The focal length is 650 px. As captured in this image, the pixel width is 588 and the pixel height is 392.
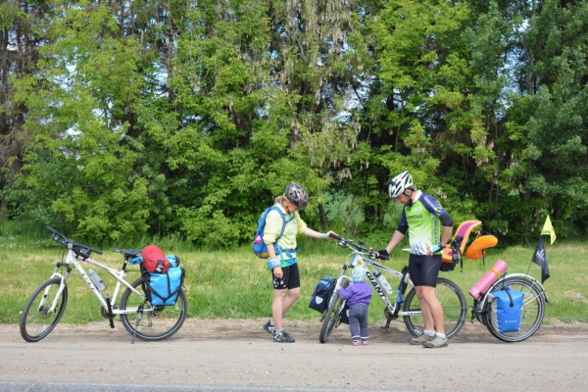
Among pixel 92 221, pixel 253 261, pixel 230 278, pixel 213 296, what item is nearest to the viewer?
pixel 213 296

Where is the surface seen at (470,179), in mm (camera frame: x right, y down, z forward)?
(6439, -589, 23766)

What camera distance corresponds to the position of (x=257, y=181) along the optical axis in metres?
21.7

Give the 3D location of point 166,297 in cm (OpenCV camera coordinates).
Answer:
(-161, 127, 820)

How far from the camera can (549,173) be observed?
2234cm

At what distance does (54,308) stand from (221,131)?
14.6m

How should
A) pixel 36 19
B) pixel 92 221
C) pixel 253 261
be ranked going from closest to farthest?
pixel 253 261
pixel 92 221
pixel 36 19

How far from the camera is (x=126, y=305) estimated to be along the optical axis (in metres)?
8.20

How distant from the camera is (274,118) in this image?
21.5 meters

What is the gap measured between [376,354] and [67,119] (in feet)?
51.9

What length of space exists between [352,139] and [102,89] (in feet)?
27.5

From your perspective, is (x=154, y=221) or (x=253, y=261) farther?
(x=154, y=221)

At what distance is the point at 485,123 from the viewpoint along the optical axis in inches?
878

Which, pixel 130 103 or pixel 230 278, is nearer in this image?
pixel 230 278

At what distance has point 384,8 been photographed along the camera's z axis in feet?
78.2

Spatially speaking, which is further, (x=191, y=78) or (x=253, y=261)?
(x=191, y=78)

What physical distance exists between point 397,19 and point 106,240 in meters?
12.4

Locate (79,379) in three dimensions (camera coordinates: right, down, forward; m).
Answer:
(-1.96, 1.68, 5.97)

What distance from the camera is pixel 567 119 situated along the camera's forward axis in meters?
20.0

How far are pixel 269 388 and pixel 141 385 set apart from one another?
1.14 m

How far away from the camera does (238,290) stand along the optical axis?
454 inches

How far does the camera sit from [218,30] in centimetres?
2219

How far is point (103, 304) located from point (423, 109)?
664 inches
